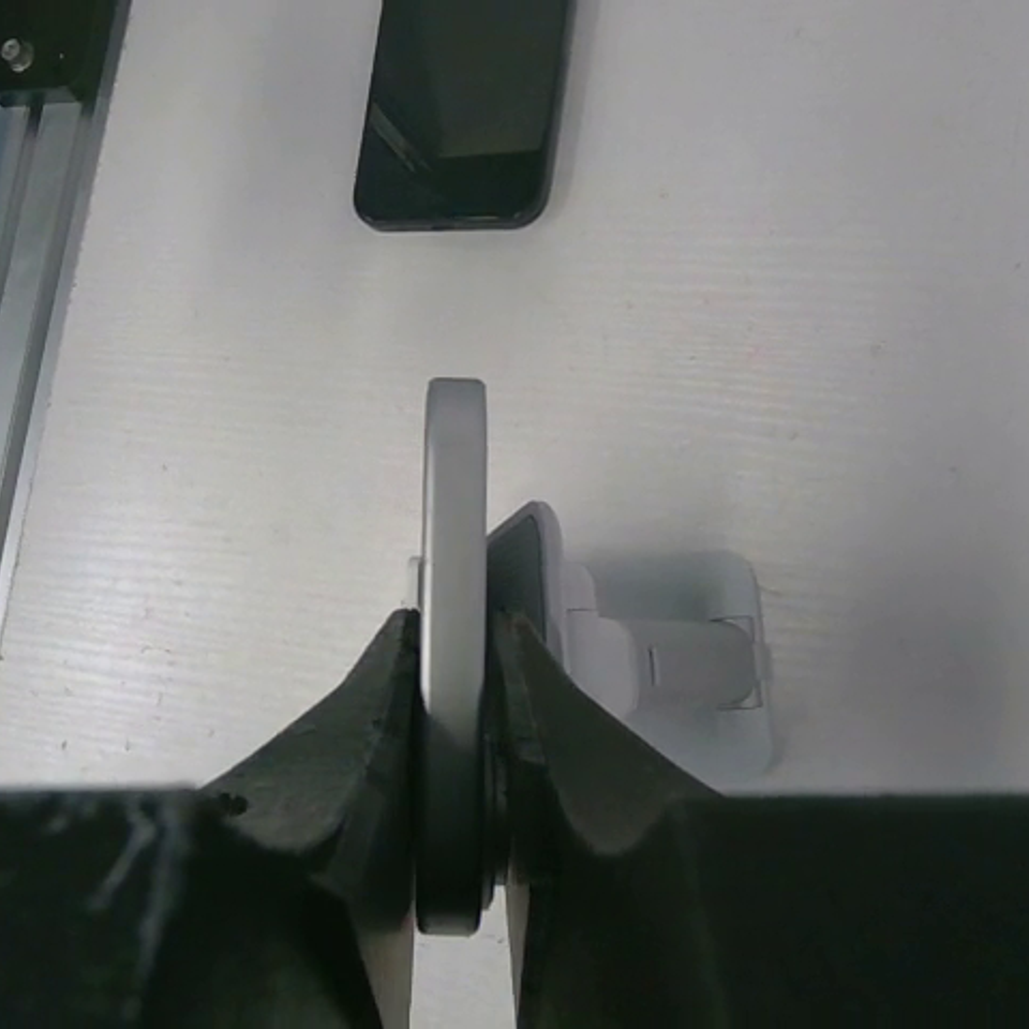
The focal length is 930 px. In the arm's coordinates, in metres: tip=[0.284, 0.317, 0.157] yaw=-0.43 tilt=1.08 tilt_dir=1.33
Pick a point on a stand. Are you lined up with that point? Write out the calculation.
Stand: pixel (678, 667)
Where the gripper would land if lowered vertically: (622, 656)
Offset right in the image ≈ 0.023 m
Offset up in the image ≈ -0.004 m
Image right, in the arm's axes = (cos(yaw), sin(yaw)) = (cos(-0.43), sin(-0.43)) = (0.909, -0.417)
Image up, in the arm's axes = (-sin(yaw), cos(yaw)) = (0.417, 0.909)
Move = offset right · image right + offset up · image up = 0.023 · (0.909, -0.417) + (-0.004) · (0.417, 0.909) = (0.019, -0.013) m
Target = tip + move = (0.284, 0.317) + (0.019, -0.013) = (0.303, 0.304) m
Length of the move = √(0.019² + (-0.013)²) = 0.023 m
Lined up (within 0.02 m)? 0.023 ≥ 0.02, so no
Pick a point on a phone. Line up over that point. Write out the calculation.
Phone: pixel (455, 517)
Where the gripper would land if lowered vertically: (622, 656)
Offset right in the image ≈ 0.012 m (measured in the arm's xy plane; from this camera angle, the point appears left of the landing spot)
Offset up in the image ≈ 0.012 m
Image right, in the arm's axes = (cos(yaw), sin(yaw)) = (cos(-0.43), sin(-0.43)) = (0.909, -0.417)
Image up, in the arm's axes = (-sin(yaw), cos(yaw)) = (0.417, 0.909)
Move = offset right · image right + offset up · image up = 0.012 · (0.909, -0.417) + 0.012 · (0.417, 0.909) = (0.016, 0.006) m
Target = tip + move = (0.284, 0.317) + (0.016, 0.006) = (0.300, 0.323) m
Length of the move = √(0.016² + 0.006²) = 0.017 m
Lined up already (within 0.02 m)? 0.017 < 0.02, so yes
